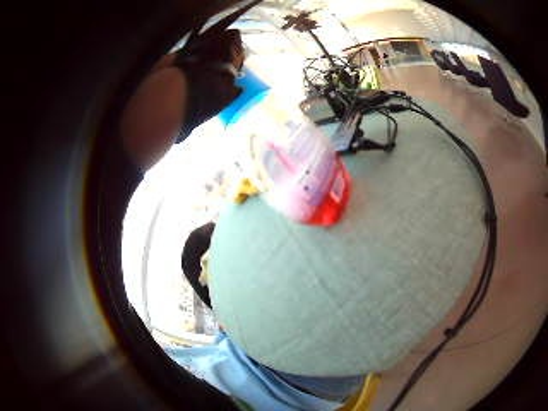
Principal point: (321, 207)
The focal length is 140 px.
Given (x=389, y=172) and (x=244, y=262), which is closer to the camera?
(x=389, y=172)

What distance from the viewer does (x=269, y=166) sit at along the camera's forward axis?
4.30 inches

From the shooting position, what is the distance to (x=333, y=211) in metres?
0.155

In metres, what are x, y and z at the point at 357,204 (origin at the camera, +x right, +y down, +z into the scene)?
(0.044, -0.003, 0.170)

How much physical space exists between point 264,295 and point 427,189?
0.254 meters

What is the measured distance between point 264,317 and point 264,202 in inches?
8.85

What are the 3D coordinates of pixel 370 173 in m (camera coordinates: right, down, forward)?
(0.068, -0.046, 0.182)

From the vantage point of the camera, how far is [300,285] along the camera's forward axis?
0.498 feet

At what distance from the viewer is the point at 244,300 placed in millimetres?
186

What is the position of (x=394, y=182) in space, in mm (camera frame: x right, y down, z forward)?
(89, -30, 154)

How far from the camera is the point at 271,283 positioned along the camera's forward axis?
17.4cm

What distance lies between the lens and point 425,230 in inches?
4.25

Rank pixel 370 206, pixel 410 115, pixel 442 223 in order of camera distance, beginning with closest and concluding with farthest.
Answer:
pixel 442 223 < pixel 370 206 < pixel 410 115

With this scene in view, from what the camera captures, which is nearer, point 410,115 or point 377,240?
point 377,240

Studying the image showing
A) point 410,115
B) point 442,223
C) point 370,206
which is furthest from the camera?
point 410,115

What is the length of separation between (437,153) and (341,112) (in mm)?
250

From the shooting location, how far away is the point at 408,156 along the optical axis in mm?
159

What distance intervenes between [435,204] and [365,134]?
0.597ft

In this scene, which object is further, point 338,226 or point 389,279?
point 338,226

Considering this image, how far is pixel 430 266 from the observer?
9.0 centimetres

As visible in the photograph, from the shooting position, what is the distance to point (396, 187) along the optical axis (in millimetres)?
150

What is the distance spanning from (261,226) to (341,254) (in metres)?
0.176

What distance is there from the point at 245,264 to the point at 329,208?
201 mm
